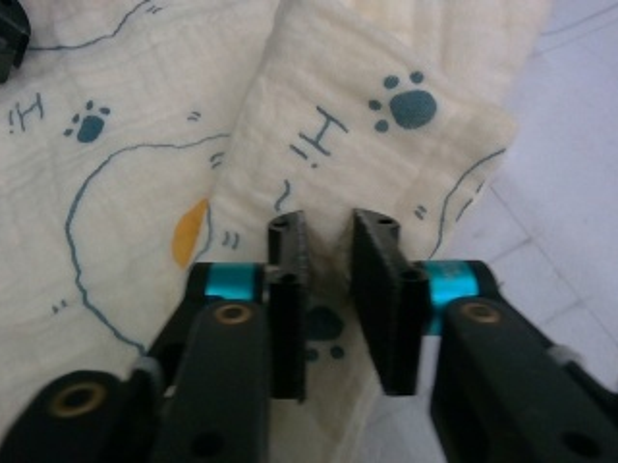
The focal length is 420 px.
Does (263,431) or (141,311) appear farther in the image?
(141,311)

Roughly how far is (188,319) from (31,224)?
83 millimetres

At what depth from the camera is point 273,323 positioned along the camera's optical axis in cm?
7.3

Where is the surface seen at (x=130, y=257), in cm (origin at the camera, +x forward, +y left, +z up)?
(11.8, 5.1, -0.7)

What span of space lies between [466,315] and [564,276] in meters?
0.064

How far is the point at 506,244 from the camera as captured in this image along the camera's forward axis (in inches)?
4.64

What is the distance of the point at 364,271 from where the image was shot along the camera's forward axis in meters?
0.087

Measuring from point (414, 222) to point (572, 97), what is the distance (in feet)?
0.260

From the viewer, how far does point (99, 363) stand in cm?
10.7

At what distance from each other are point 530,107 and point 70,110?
0.491 feet

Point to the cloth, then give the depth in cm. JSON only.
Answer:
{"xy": [340, 124], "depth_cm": 10.1}

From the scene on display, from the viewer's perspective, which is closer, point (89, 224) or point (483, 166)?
point (483, 166)

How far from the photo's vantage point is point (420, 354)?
0.246 ft

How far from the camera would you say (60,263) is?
0.385 ft

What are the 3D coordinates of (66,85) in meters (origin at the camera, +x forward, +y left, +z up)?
(0.141, 0.085, 0.051)

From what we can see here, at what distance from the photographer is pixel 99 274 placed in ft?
0.380

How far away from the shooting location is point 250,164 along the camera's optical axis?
10.0 centimetres

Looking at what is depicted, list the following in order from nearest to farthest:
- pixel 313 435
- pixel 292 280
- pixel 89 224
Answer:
pixel 292 280 → pixel 313 435 → pixel 89 224
